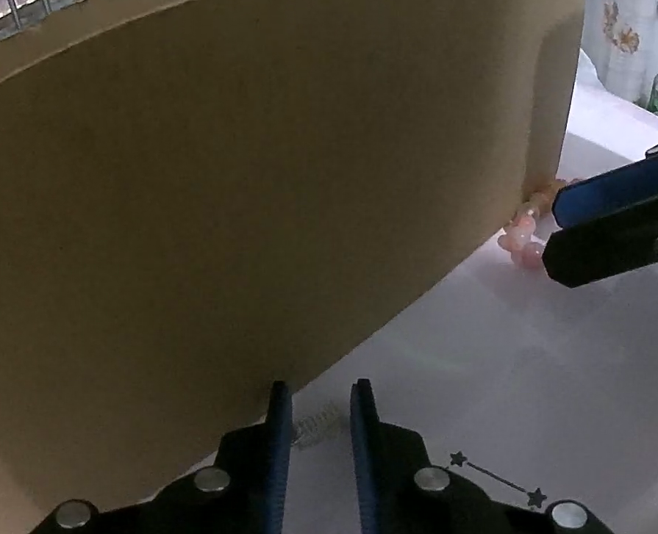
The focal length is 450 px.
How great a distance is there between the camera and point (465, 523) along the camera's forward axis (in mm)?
65

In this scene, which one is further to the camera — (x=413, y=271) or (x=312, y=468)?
(x=413, y=271)

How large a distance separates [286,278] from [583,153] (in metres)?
0.205

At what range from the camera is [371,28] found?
7.8 centimetres

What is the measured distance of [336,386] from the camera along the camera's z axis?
5.32 inches

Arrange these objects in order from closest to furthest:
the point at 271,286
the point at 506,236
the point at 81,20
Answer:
the point at 271,286, the point at 506,236, the point at 81,20

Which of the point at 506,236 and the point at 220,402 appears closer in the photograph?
the point at 220,402

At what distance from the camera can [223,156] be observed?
0.241 feet

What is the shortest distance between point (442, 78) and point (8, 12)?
227.1 centimetres

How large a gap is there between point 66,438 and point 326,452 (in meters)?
0.070

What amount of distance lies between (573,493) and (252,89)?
126 millimetres

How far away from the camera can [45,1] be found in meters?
1.504

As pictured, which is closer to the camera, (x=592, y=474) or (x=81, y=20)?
(x=592, y=474)

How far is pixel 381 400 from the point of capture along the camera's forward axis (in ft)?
0.427

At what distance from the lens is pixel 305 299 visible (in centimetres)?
11.1

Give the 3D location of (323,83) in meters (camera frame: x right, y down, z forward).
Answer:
(-0.001, -0.034, 0.079)

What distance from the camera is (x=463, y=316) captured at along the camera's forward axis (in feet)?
0.491

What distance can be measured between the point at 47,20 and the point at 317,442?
10.02 inches

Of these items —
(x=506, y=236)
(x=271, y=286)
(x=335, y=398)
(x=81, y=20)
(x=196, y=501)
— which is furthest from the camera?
(x=81, y=20)

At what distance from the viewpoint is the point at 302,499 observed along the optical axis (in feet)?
0.362

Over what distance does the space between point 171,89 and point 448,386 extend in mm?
112

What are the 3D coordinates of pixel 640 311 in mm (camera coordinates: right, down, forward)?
(118, 15, 141)

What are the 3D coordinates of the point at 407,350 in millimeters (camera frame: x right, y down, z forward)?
(25, 27, 142)
